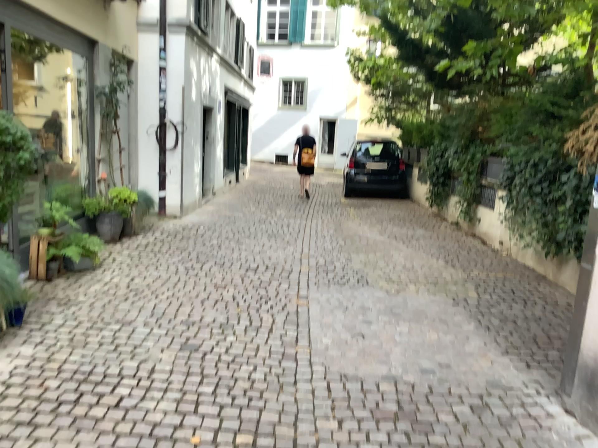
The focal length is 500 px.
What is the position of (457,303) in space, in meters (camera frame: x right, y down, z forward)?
(1.51, 0.73, 4.57)

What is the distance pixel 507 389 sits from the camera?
9.66 feet

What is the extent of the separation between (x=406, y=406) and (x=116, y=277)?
9.91 feet

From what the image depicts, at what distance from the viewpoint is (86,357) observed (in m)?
3.02

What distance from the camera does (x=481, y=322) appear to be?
4098 mm

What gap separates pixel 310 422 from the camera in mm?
2523

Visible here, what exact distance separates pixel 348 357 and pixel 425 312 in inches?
48.3

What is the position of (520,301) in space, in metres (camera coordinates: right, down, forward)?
(2.18, 0.74, 4.76)

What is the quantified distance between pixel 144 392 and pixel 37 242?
7.58 feet

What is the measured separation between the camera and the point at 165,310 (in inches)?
154

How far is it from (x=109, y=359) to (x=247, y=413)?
3.29 feet

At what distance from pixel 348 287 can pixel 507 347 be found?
168cm

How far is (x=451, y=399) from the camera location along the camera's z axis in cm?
283

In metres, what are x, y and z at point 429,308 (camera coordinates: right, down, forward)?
(1.20, 0.74, 4.39)

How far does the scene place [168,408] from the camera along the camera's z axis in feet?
8.37

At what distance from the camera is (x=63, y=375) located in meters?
2.78

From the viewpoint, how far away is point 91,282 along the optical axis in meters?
4.45
